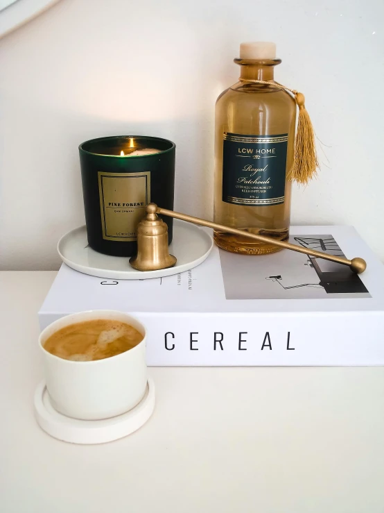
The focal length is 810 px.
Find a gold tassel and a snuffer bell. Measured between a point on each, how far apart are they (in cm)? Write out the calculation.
Gold tassel: pixel (301, 141), depth ≈ 73.8 cm
Snuffer bell: pixel (152, 243), depth ≈ 71.0 cm
Offset in the image plane ≈ 16.4 cm
Depth offset = 73.8 - 71.0 = 2.8 cm
Distance = √(offset in the image plane² + depth offset²) = √(16.4² + 2.8²) = 16.6 cm
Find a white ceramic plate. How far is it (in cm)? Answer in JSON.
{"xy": [120, 266], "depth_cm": 72.6}
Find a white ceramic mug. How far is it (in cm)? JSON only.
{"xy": [96, 375], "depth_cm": 57.8}
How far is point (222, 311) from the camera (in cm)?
65.5
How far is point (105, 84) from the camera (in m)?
0.786
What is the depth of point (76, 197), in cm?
83.2
